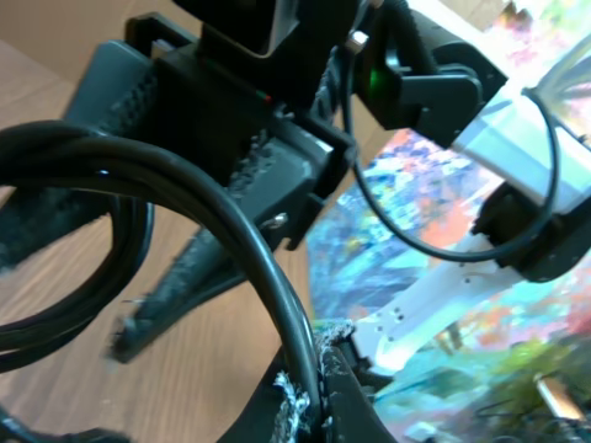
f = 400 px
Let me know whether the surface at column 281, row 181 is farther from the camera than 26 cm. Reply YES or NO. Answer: NO.
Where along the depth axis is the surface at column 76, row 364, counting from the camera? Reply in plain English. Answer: The picture puts the surface at column 76, row 364 at a depth of 44.2 cm.
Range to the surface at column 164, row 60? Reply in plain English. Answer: The picture puts the surface at column 164, row 60 at a depth of 14.8 cm.
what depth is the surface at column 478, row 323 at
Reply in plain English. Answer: The z-distance from the camera to the surface at column 478, row 323 is 124.9 cm.
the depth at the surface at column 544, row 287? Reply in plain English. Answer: The distance between the camera and the surface at column 544, row 287 comes out to 117.1 cm.
